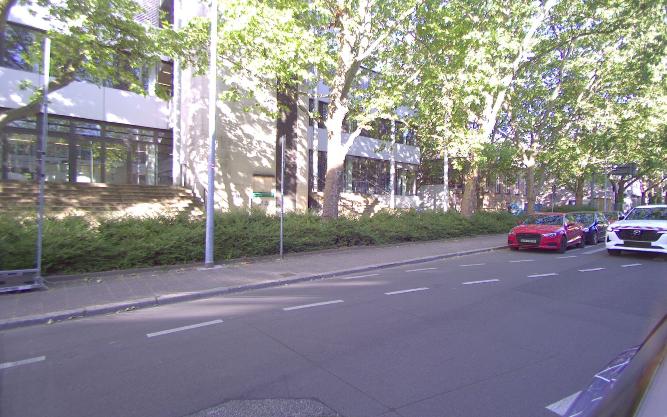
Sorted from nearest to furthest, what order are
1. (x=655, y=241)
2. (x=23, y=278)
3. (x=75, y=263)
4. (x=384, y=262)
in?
1. (x=23, y=278)
2. (x=75, y=263)
3. (x=384, y=262)
4. (x=655, y=241)

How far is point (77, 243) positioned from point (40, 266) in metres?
0.99

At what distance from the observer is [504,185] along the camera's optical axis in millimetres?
52875

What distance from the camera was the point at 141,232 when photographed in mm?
7870

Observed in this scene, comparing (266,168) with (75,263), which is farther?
(266,168)

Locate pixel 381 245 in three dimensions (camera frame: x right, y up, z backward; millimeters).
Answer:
(1833, -1378, -11997)

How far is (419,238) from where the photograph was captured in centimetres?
1361

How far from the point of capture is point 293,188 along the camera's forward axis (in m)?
19.3

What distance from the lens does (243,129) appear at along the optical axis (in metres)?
17.3

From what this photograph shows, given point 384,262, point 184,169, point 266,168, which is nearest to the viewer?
point 384,262

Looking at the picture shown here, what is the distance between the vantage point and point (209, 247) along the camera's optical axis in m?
7.96

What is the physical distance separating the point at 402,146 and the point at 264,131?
59.3ft

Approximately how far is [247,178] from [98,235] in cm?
1046

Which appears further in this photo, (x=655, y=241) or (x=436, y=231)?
(x=436, y=231)

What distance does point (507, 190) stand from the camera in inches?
2104

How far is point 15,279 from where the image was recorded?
556 cm

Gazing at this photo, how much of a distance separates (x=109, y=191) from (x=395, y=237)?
11393 mm

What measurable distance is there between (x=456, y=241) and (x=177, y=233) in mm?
10612

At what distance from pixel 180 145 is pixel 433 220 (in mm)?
12113

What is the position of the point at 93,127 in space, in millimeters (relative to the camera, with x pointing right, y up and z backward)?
(-13330, 4224, -19542)

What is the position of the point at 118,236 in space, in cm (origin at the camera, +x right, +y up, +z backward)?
(-474, -70, -774)

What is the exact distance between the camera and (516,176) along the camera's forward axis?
46116 mm

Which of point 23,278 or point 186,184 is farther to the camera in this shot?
point 186,184
